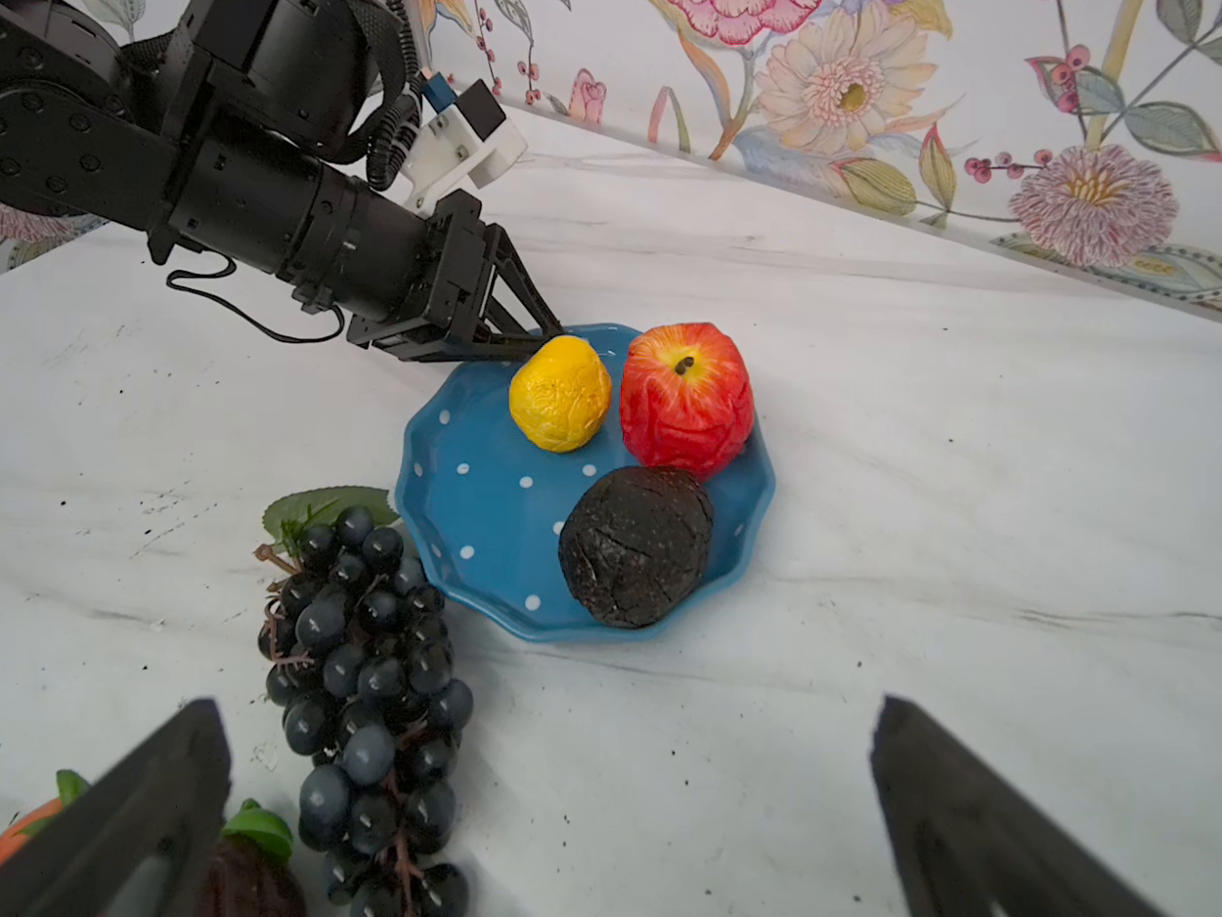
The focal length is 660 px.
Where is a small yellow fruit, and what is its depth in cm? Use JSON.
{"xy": [559, 386], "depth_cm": 33.9}
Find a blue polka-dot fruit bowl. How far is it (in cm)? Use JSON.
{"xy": [487, 496], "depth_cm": 35.7}
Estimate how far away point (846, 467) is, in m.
0.358
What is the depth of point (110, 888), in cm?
7.3
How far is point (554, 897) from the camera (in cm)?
24.0
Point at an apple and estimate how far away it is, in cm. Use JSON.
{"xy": [689, 411], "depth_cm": 30.6}
